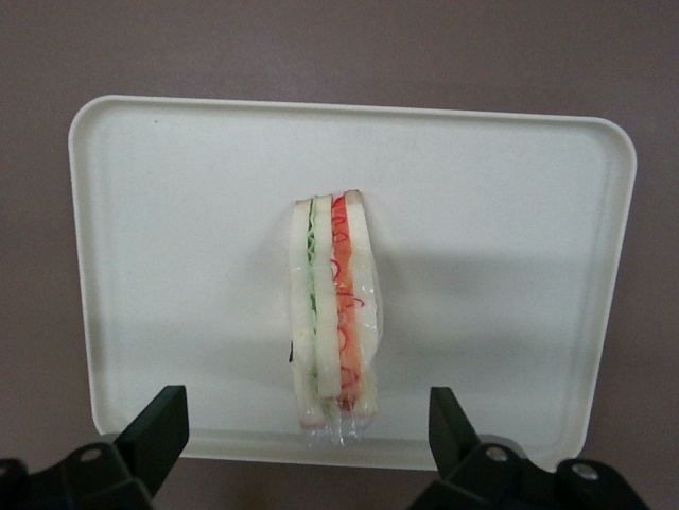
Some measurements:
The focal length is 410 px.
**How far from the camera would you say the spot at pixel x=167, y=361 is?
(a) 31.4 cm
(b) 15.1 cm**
(a) 31.4 cm

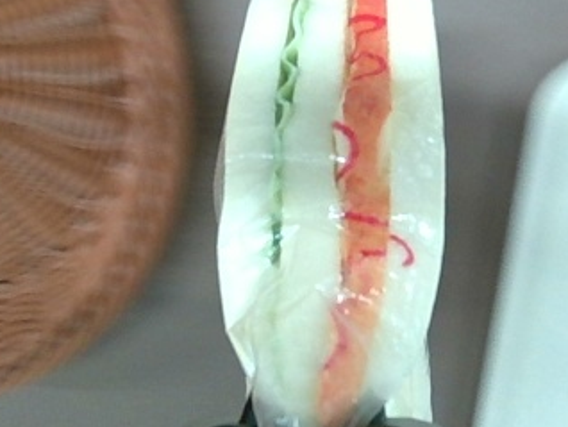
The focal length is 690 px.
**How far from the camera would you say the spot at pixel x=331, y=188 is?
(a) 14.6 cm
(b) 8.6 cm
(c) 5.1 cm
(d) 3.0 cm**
(a) 14.6 cm

